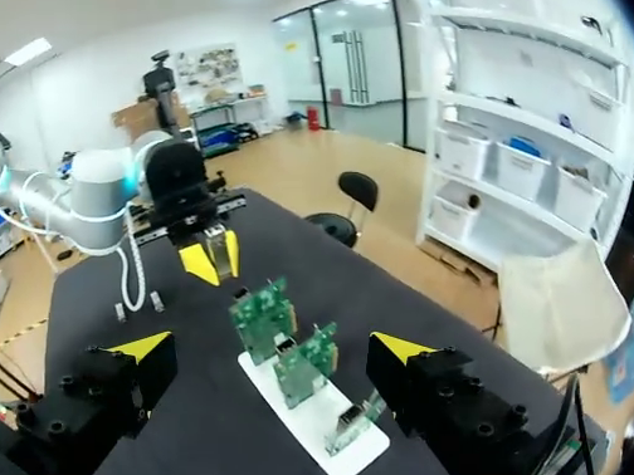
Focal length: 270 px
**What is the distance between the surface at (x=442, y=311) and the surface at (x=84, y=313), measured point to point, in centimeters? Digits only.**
69.7

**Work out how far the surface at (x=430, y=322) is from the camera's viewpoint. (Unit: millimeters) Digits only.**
372

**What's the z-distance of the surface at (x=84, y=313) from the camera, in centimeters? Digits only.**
38.8

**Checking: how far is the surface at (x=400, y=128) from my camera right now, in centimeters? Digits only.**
327.8

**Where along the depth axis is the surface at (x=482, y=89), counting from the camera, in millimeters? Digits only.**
1283

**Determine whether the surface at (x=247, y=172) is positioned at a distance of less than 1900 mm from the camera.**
No

